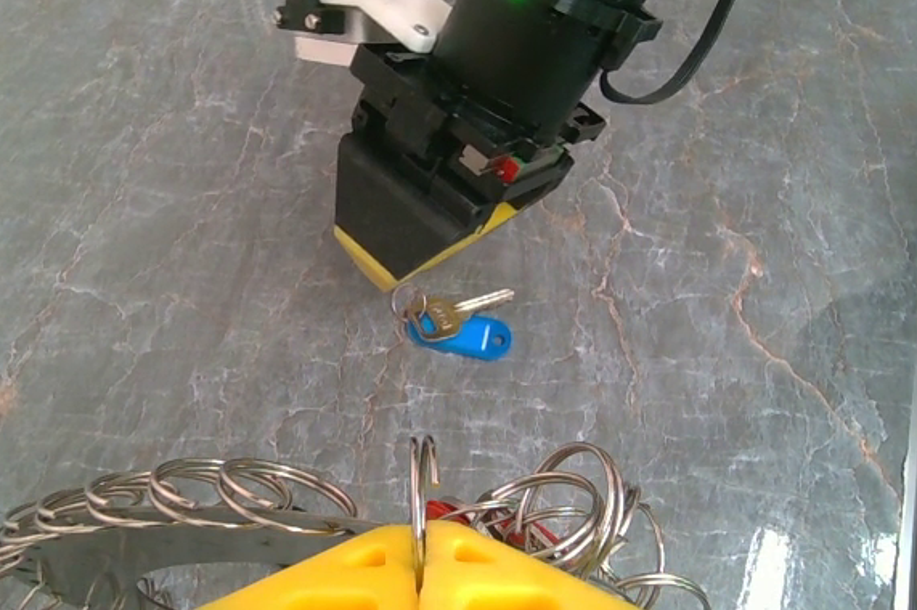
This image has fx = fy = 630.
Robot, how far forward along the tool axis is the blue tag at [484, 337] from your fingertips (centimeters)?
Still 18.9cm.
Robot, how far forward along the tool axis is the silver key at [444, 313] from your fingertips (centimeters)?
Still 20.1cm.
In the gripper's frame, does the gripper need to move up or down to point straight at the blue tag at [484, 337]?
Move the gripper down.
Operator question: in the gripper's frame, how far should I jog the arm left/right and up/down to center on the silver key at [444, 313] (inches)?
The gripper should go 0.5in right and 2.1in down.
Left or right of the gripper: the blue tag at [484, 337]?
Should be right.
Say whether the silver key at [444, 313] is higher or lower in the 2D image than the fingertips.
In the 2D image, the silver key at [444, 313] appears higher than the fingertips.
